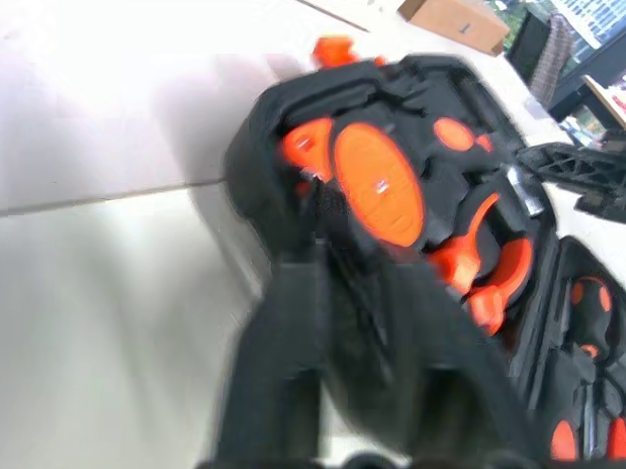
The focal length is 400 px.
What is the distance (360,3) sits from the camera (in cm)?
31.3

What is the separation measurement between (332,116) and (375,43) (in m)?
0.224

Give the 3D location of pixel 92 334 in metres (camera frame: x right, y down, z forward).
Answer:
(-0.059, 0.027, 0.105)

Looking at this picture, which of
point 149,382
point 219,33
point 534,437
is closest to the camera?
point 534,437

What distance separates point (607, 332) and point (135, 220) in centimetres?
26.4

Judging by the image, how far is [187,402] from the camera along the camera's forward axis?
4.32 inches

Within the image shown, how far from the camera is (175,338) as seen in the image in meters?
0.117

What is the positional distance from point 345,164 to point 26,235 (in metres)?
0.095

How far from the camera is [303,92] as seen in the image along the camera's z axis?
147 mm

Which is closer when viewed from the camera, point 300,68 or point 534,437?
point 534,437

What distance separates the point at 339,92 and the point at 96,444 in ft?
0.478

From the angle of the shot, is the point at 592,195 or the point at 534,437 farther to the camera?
the point at 592,195

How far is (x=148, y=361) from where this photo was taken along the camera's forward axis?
0.360 feet

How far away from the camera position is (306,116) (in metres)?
0.143

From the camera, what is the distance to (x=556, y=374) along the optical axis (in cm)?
18.0

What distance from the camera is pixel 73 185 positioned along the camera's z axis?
12.5cm

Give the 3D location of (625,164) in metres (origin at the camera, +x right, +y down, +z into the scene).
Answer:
(0.213, -0.048, 0.267)

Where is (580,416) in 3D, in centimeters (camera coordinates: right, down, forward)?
(12.1, 8.3, 17.8)

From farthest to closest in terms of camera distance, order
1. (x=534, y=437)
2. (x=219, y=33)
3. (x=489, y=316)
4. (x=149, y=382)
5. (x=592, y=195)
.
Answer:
1. (x=592, y=195)
2. (x=219, y=33)
3. (x=489, y=316)
4. (x=149, y=382)
5. (x=534, y=437)

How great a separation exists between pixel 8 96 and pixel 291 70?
0.148m

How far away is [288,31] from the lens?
26.0cm

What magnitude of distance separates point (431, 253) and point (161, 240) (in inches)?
4.22
